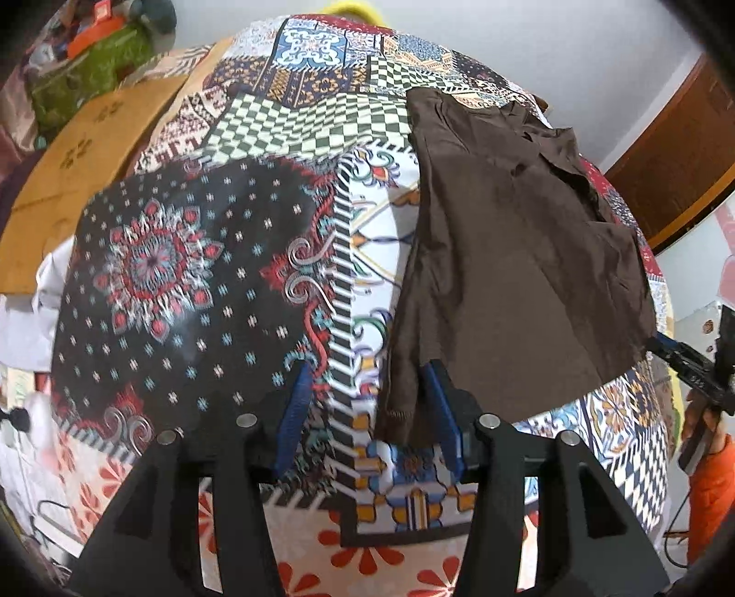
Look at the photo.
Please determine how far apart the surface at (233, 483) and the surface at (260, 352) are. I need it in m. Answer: 0.10 meters.
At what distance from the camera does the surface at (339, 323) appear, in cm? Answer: 15 centimeters.
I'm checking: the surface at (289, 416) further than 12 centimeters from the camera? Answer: No.
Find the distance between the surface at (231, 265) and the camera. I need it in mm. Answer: 175 millimeters.
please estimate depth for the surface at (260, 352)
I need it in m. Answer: 0.15 meters.
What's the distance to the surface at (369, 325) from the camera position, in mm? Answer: 152 millimeters.
